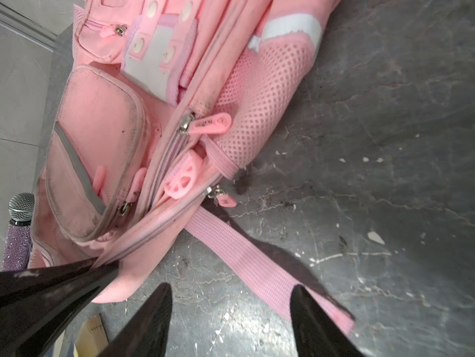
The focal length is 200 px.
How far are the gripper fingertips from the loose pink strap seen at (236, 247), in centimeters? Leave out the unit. 8.0
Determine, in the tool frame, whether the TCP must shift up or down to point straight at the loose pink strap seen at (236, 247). down
